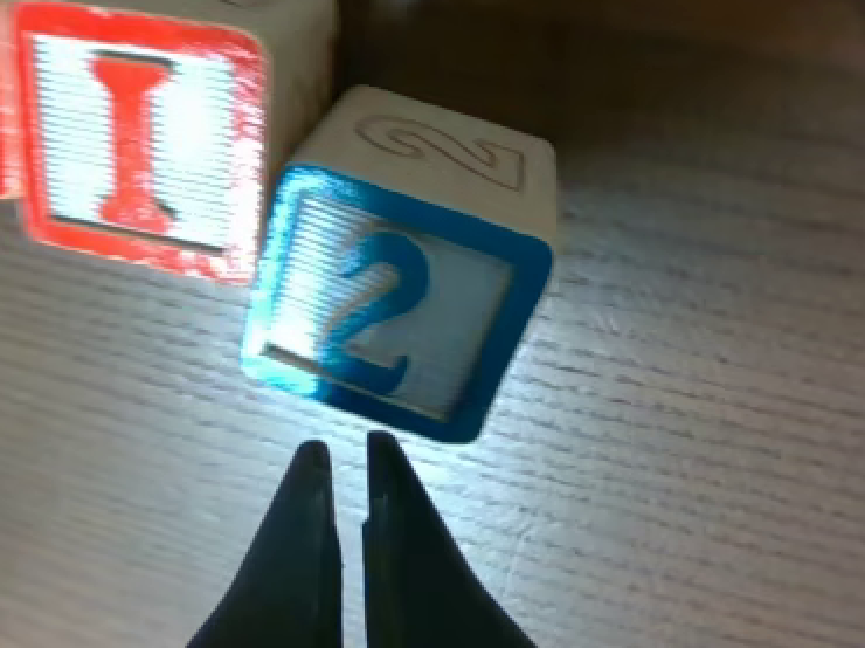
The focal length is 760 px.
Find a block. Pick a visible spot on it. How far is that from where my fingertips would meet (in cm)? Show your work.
Where the fingertips would meet: pixel (323, 502), depth ~ 9.5 cm
Block: pixel (407, 258), depth ~ 8.0 cm
Forward = object depth - fingertip depth = 8.0 - 9.5 = -1.5 cm
Right of the fingertips ~ 0.9 cm
Down from the fingertips ~ -3.1 cm
Total distance = sqrt(forward**2 + right**2 + down**2) = sqrt((-1.5)**2 + 0.9**2 + (-3.1)**2) = 3.6 cm
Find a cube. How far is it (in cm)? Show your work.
Location: (174, 50)
Opposite edges: (23, 97), (303, 136)
Size in pixels = sqrt((303 - 23)**2 + (136 - 97)**2) = 283 px
Physical size ~ 3.1 cm
Distance = focal length * physical size / size in pixels = 760 * 3.1 / 283 = 8.3 cm
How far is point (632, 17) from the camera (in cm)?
9.2
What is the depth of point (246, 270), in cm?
8.6
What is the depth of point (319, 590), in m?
0.061
